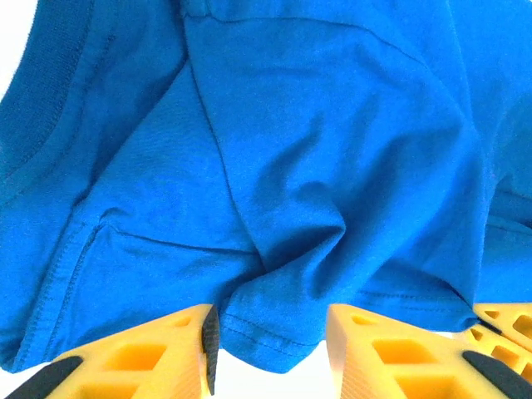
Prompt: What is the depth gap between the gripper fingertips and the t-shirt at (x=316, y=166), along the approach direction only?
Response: about 93 millimetres

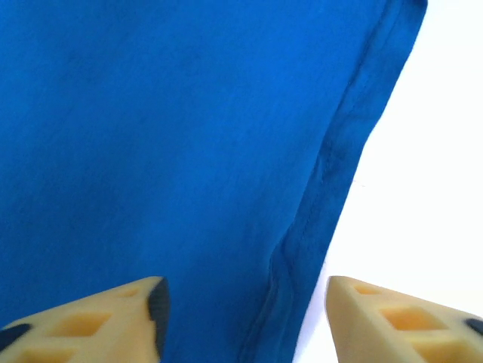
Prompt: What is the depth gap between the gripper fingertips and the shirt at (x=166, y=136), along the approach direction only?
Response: about 57 millimetres

